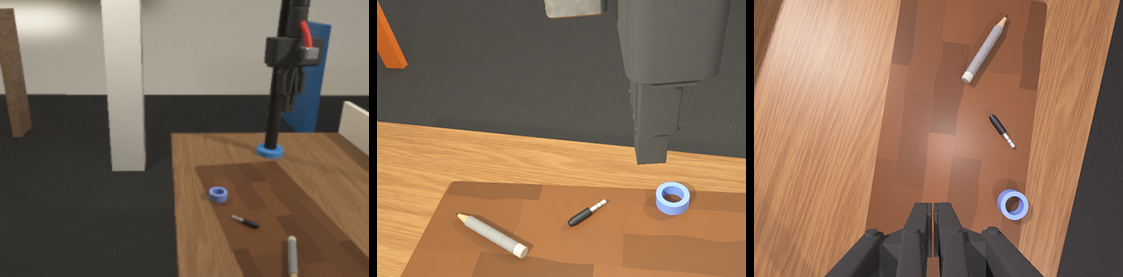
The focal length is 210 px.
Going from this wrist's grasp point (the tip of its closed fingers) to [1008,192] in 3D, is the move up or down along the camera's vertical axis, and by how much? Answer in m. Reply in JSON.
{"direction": "down", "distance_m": 0.042}

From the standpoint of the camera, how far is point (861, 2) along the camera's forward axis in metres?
0.38

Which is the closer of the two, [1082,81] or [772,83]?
[772,83]

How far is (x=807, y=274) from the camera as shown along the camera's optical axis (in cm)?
35.4

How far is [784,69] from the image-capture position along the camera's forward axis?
36.7 cm

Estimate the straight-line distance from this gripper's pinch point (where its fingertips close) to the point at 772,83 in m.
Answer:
0.40

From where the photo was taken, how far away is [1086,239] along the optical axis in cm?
125.2

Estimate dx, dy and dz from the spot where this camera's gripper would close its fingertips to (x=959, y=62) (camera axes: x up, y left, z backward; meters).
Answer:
(0.188, -0.042, -0.253)

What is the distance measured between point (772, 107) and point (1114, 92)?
1686 millimetres

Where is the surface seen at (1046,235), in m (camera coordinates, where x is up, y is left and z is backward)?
(-0.174, -0.194, -0.374)

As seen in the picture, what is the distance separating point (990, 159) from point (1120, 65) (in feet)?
4.89

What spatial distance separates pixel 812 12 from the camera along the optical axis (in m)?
0.37

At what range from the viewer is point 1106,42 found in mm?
395

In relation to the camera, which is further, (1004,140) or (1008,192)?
(1004,140)

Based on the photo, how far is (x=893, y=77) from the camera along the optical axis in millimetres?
374

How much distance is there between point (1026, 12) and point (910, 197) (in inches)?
15.79

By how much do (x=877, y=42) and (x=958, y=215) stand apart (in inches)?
13.43

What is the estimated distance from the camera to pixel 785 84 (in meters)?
0.37

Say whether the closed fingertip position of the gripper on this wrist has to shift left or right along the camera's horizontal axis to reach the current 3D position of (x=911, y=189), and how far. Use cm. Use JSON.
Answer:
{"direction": "left", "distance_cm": 4.4}

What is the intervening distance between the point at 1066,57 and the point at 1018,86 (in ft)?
0.36

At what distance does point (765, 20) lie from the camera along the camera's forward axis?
37.0 cm

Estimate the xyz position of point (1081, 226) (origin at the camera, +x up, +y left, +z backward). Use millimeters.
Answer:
(-530, -858, -1255)

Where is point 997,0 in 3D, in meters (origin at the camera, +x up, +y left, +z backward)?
(0.256, -0.109, -0.388)

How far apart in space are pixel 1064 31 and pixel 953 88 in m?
0.24
